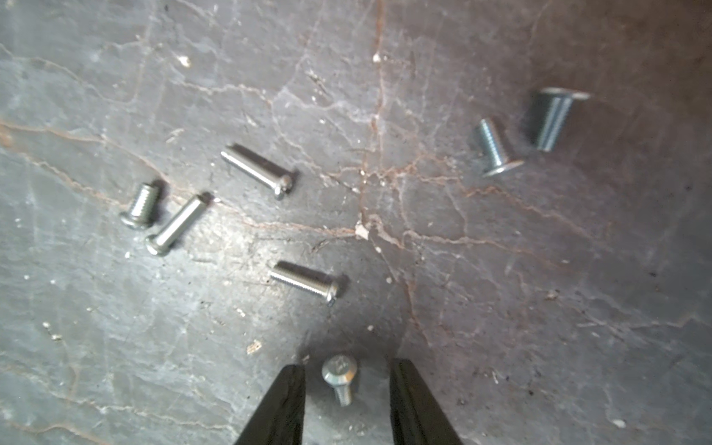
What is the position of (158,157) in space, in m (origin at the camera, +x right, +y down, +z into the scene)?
(-0.064, -0.019, 0.089)

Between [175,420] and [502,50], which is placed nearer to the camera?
[502,50]

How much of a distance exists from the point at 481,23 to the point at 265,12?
6.2 cm

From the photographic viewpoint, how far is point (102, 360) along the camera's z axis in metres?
0.102

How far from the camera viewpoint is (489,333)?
0.321 feet

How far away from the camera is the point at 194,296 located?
0.097 meters

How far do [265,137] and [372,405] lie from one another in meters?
0.094

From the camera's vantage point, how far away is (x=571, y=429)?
104mm

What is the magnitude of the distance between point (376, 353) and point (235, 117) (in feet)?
0.284

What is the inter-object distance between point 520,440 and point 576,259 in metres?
0.065

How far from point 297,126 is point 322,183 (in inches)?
0.70

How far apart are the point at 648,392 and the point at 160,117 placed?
18.3 centimetres

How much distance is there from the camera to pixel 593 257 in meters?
0.093

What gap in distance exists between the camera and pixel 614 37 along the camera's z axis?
8.2cm

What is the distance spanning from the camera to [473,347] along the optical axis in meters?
0.099

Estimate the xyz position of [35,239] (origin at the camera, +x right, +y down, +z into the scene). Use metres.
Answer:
(-0.111, 0.005, 0.095)

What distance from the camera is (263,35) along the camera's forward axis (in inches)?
3.27

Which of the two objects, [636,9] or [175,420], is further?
[175,420]

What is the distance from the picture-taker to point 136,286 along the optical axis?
0.318 ft

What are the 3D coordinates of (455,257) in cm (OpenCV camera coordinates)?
(3.2, 1.1, 9.4)
